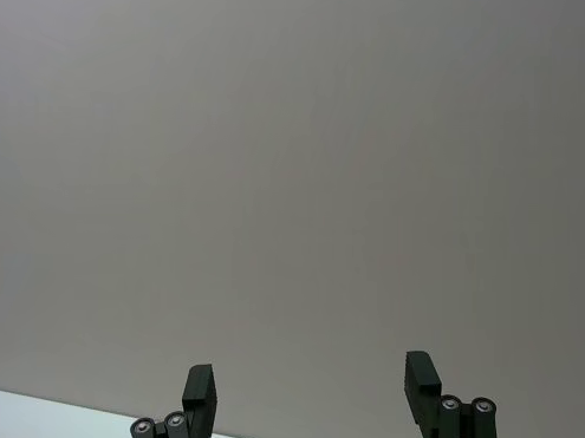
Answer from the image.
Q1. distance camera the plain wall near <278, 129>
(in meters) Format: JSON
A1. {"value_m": 0.413}

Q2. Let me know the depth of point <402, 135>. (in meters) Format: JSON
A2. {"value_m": 0.374}

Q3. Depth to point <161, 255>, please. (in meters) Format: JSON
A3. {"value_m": 0.502}

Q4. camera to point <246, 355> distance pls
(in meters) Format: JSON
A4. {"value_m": 0.499}

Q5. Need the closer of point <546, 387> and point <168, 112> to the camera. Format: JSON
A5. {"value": "point <546, 387>"}

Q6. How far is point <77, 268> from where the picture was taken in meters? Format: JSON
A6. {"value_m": 0.554}

